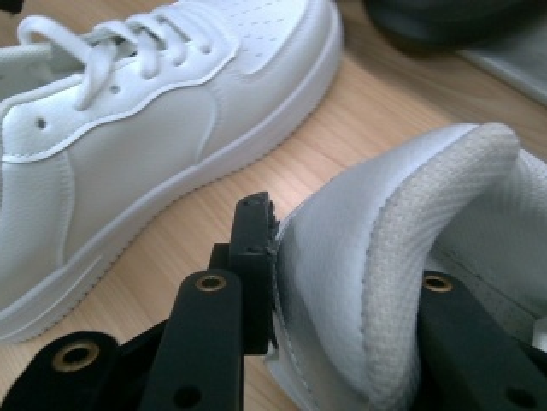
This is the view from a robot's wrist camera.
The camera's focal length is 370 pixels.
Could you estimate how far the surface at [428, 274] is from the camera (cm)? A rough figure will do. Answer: Roughly 8cm.
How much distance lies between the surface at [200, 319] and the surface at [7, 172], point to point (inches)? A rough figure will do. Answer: 4in or so.
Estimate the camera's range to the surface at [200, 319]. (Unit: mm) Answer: The camera is 64mm from the surface at [200, 319].
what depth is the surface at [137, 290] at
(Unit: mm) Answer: Maybe 206mm.
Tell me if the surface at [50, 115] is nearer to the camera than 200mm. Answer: yes
